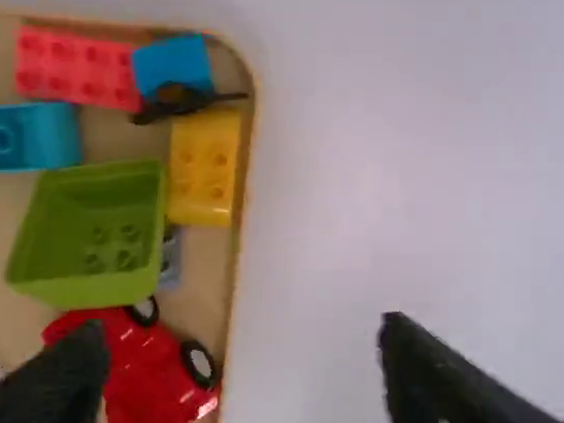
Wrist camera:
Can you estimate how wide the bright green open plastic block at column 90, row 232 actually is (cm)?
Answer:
6.4 cm
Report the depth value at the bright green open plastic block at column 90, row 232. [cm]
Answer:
19.0 cm
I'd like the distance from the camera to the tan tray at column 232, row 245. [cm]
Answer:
21.8 cm
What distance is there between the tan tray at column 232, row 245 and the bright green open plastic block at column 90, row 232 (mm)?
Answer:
73 mm
